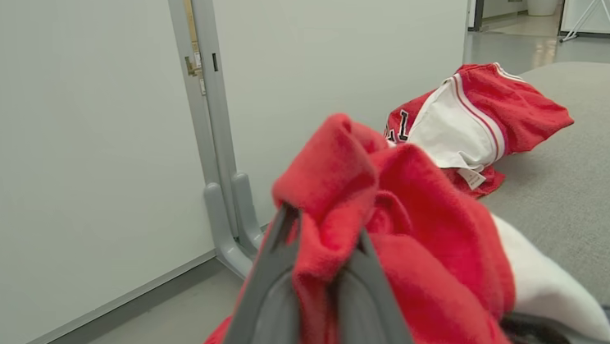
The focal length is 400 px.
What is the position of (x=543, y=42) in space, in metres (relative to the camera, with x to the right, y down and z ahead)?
(2.188, -1.192, 3.628)

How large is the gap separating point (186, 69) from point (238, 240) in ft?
1.32

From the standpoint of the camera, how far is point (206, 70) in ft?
2.56

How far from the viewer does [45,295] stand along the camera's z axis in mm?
687

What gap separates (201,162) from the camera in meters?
0.83

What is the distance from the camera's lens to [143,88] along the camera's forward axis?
0.71 metres

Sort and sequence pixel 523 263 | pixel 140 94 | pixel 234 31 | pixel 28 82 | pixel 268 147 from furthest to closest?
pixel 268 147
pixel 234 31
pixel 140 94
pixel 28 82
pixel 523 263

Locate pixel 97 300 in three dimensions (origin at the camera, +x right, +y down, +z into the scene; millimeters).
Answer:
(-395, 245, 753)

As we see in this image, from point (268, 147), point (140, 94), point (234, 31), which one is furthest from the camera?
point (268, 147)

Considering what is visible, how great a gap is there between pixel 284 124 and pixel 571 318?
0.85 metres

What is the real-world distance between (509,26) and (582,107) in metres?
4.38

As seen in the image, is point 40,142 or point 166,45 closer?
point 40,142

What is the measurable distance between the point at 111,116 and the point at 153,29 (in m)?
0.17

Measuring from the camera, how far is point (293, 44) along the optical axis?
89.7cm

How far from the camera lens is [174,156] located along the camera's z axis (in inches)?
30.82

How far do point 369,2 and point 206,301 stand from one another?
0.82 meters

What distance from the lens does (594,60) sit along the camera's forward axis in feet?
9.69

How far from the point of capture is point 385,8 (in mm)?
1063

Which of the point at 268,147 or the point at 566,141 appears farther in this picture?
the point at 268,147

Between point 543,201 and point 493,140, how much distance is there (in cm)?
9.2

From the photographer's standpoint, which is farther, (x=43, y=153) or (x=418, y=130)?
(x=43, y=153)

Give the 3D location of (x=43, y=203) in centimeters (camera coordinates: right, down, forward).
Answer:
(-42.9, 5.1, 64.9)

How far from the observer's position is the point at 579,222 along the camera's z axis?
0.43 m
